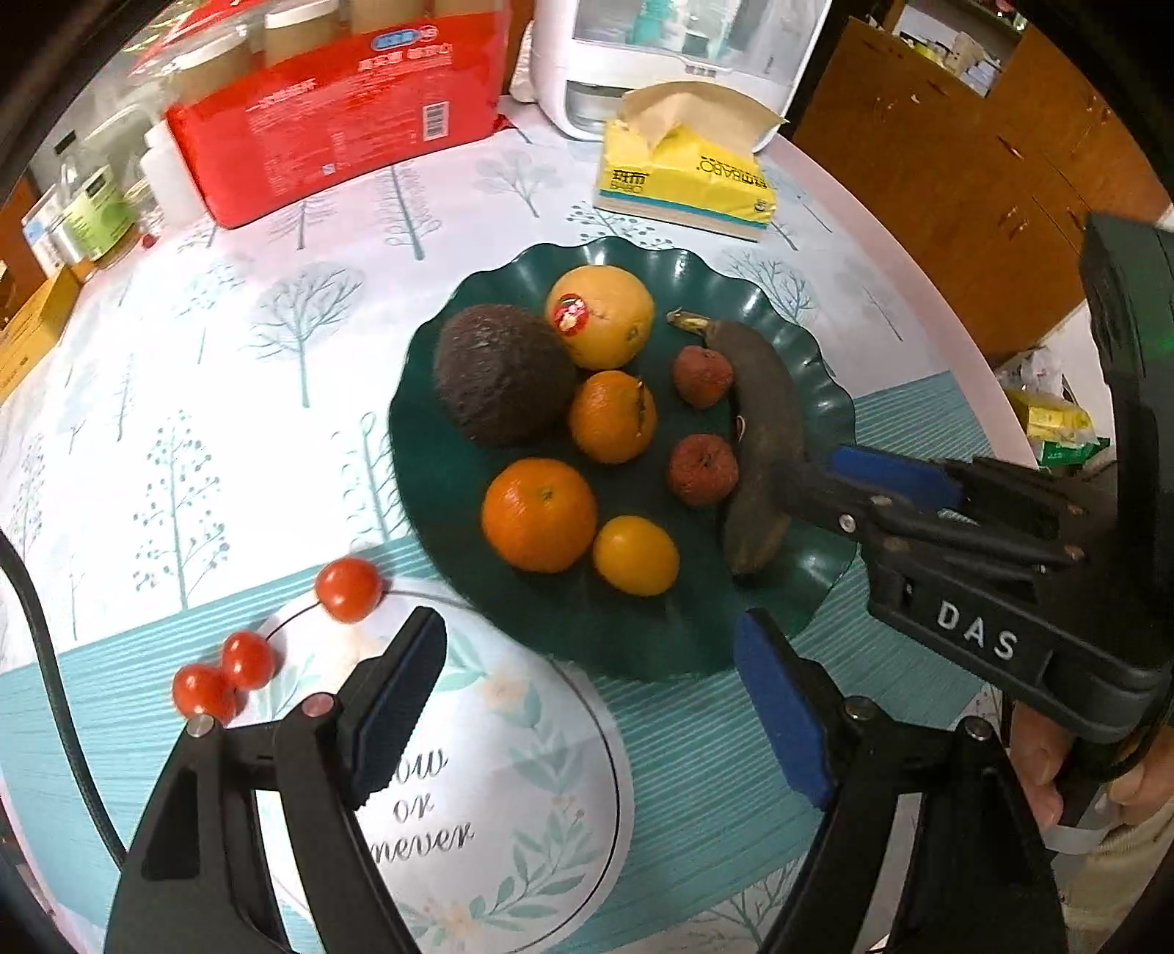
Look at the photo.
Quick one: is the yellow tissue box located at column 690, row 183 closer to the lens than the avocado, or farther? farther
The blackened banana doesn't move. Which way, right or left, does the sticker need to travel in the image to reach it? right
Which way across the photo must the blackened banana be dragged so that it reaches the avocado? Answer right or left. left
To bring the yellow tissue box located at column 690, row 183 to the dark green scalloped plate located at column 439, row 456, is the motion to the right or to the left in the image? left
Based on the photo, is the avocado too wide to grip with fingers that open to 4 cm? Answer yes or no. yes
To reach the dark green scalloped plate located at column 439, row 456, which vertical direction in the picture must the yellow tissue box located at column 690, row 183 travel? down
